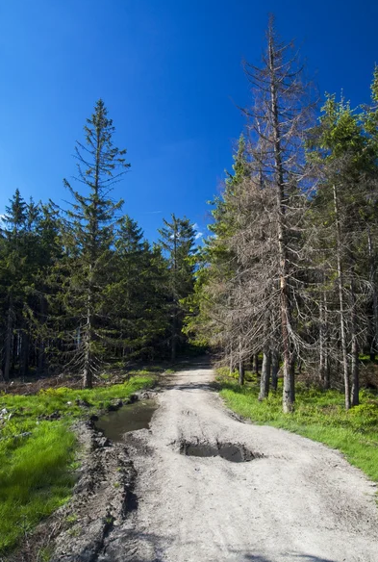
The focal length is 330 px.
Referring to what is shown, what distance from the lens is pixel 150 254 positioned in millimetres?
39759

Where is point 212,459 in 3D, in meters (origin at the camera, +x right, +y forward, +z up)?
(0.52, 7.48, -4.01)

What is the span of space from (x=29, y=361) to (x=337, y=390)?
34426mm

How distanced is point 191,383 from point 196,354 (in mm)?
25955

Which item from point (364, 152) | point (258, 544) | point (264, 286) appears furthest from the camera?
point (364, 152)

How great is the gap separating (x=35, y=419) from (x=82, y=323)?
1225cm

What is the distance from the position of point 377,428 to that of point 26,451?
33.0 feet

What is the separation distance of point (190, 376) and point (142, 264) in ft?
48.0

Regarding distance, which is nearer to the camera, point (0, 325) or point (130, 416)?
point (130, 416)

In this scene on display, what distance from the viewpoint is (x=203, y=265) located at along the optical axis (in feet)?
77.4

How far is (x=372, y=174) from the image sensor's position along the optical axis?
600 inches

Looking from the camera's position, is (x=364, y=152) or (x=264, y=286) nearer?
(x=264, y=286)

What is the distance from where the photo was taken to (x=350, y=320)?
14605 millimetres

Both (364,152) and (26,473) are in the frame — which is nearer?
(26,473)

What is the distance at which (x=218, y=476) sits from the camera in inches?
250

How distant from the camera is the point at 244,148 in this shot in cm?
1387

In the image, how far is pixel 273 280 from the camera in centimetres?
1284

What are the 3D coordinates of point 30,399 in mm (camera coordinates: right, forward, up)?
(-6946, 14620, -5199)

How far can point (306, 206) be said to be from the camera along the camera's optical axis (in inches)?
513

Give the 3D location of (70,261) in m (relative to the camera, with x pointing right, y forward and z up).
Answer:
(-7.69, 21.62, 1.28)

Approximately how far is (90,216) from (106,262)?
2929 millimetres

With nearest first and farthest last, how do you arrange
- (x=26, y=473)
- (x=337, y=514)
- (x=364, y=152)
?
(x=337, y=514), (x=26, y=473), (x=364, y=152)

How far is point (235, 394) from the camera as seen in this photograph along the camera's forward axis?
16.5 meters
